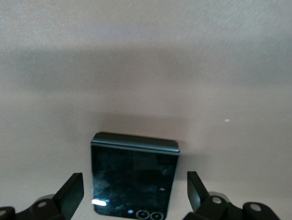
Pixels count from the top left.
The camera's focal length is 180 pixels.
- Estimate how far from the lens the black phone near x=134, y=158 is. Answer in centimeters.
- About 14.3cm
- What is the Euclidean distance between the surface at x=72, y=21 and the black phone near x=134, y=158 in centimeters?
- About 11.2cm
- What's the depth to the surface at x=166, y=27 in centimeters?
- About 12.3cm
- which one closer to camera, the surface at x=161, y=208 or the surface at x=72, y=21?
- The surface at x=72, y=21
